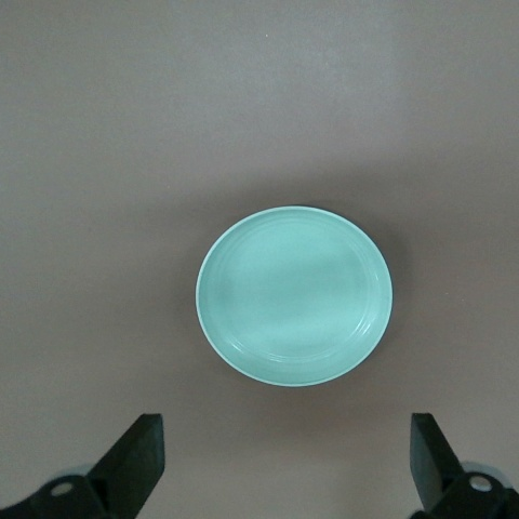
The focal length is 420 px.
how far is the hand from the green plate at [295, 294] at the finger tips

0.281m

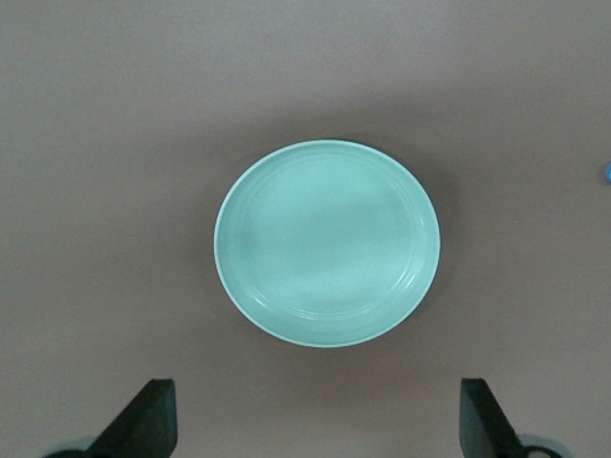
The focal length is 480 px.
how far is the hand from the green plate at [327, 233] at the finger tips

0.279m

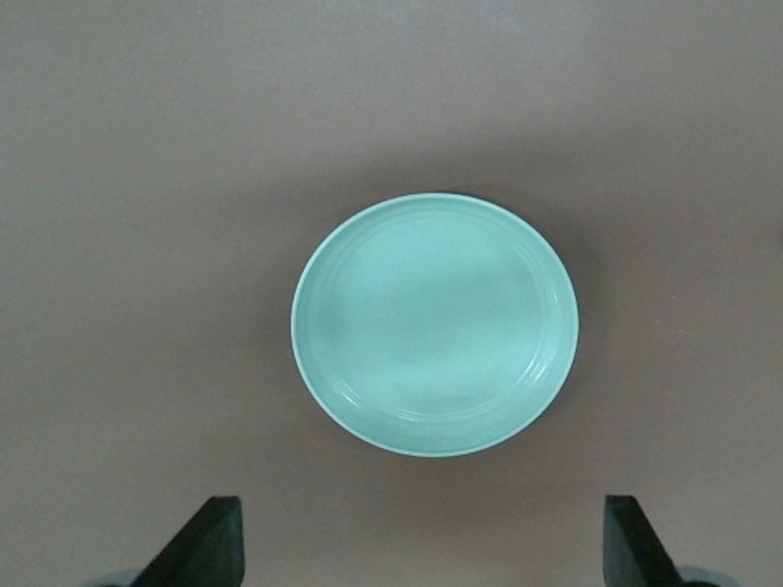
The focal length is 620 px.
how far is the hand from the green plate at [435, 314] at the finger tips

0.279m

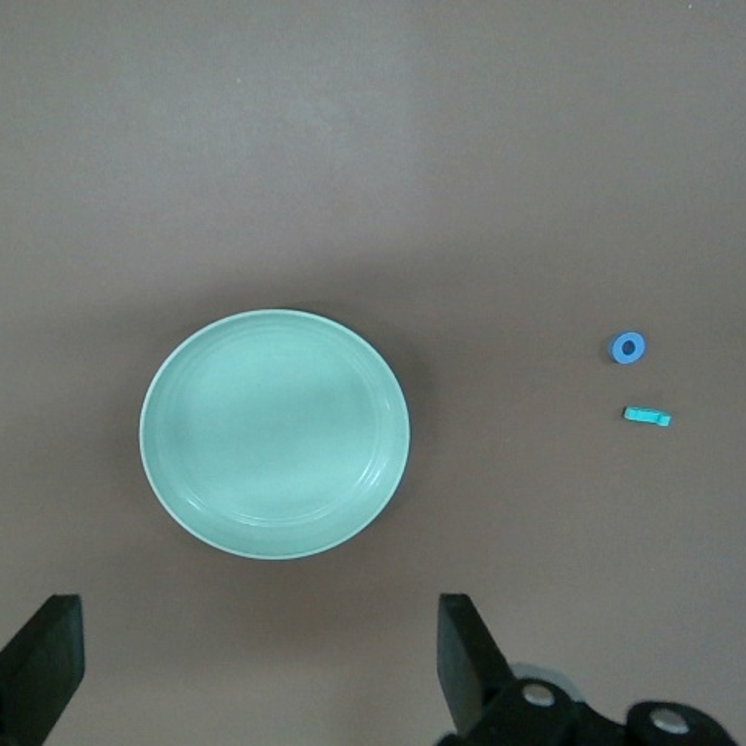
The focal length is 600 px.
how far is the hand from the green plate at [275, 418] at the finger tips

0.297m

